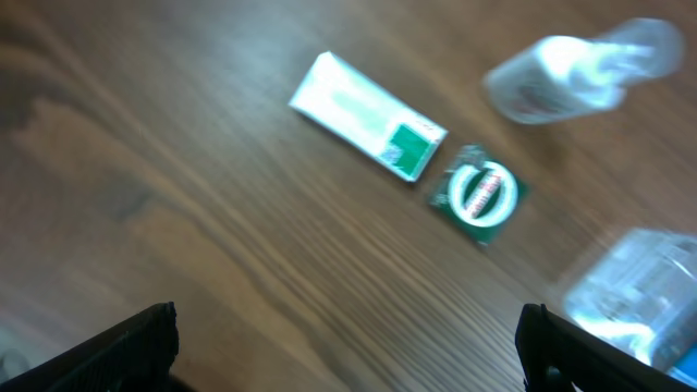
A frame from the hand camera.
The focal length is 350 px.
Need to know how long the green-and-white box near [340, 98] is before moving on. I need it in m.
0.121 m
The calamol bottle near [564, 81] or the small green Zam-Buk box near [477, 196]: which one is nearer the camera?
The calamol bottle
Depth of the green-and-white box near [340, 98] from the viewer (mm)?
288 mm
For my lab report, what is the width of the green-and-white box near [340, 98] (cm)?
5.0 cm
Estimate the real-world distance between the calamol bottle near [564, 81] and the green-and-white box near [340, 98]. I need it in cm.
15.9 cm
